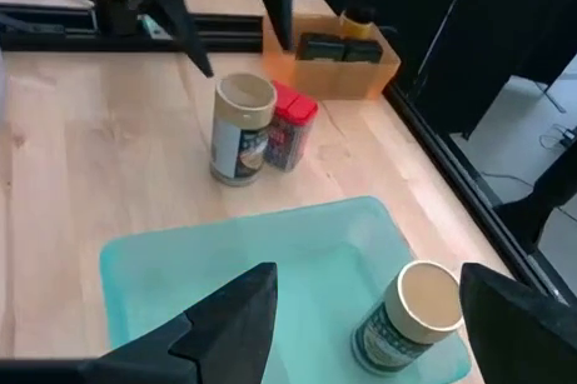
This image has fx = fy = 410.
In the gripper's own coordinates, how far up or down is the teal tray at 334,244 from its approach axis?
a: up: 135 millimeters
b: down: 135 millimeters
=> b: down: 135 millimeters
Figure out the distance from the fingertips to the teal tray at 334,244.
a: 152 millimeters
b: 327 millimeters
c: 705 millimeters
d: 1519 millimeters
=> b: 327 millimeters
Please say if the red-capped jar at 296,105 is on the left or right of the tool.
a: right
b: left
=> b: left
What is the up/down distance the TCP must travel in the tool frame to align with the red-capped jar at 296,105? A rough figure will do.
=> Up: 4 millimeters.
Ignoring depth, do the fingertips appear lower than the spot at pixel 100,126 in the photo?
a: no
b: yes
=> b: yes
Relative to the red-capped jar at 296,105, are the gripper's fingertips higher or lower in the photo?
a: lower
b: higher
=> a: lower
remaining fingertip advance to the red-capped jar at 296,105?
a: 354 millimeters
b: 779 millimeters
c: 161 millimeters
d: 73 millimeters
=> a: 354 millimeters
